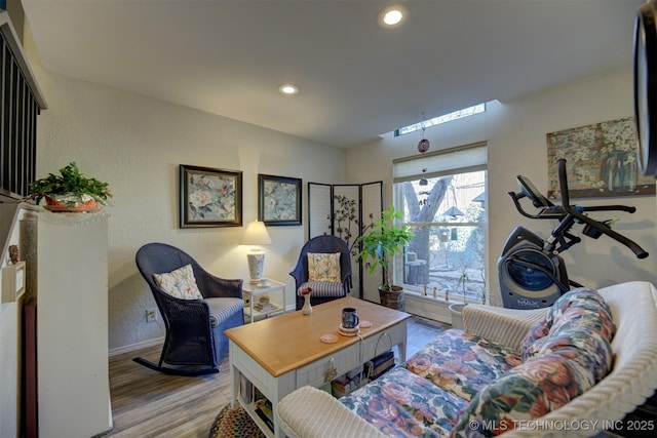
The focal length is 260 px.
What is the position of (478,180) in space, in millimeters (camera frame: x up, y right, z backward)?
(462, 1779, -3051)

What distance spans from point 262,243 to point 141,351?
1.54 meters

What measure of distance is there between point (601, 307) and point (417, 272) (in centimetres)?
258

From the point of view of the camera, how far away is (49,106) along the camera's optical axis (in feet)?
7.07

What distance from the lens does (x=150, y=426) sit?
62.8 inches

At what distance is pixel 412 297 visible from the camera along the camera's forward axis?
11.7 feet

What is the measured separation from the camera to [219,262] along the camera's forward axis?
3051mm

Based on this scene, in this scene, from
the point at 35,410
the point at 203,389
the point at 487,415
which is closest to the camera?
the point at 487,415

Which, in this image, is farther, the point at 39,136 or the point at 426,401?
the point at 39,136

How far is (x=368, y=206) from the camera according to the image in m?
4.12

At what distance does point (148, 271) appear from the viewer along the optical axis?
2.21 m

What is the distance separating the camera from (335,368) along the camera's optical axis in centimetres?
152

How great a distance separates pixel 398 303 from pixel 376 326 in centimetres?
166

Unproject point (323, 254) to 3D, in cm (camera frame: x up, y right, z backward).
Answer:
(-48, -6, -343)

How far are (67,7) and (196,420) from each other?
8.61ft

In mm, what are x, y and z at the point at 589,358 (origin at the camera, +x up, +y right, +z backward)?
(-397, 743, -733)

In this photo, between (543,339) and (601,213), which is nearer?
(543,339)

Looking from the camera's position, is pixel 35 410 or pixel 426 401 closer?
pixel 426 401

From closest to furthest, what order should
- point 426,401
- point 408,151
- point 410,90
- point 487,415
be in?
point 487,415, point 426,401, point 410,90, point 408,151

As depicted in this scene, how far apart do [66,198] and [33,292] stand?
0.59 metres

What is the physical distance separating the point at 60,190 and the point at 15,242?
33 centimetres

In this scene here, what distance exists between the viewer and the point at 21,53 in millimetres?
1454

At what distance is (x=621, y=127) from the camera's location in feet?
6.97
